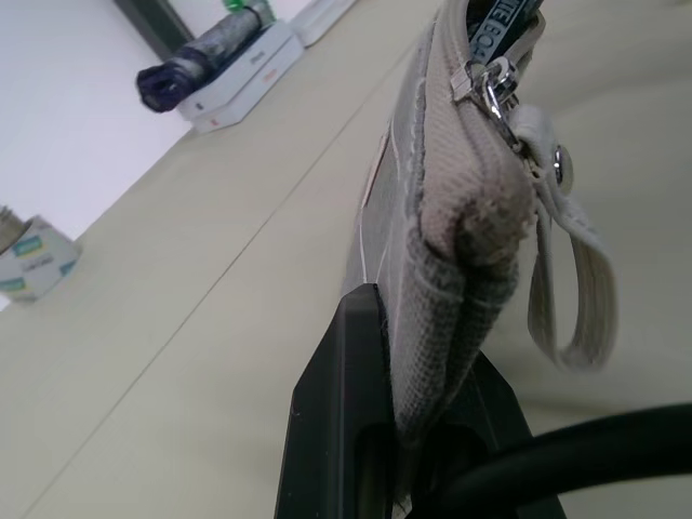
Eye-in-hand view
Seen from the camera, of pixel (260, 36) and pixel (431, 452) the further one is pixel (260, 36).
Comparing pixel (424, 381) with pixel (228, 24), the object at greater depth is pixel (228, 24).
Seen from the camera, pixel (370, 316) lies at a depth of 7 centimetres.
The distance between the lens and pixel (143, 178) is 59 centimetres.
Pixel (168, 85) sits 51 centimetres from the camera.
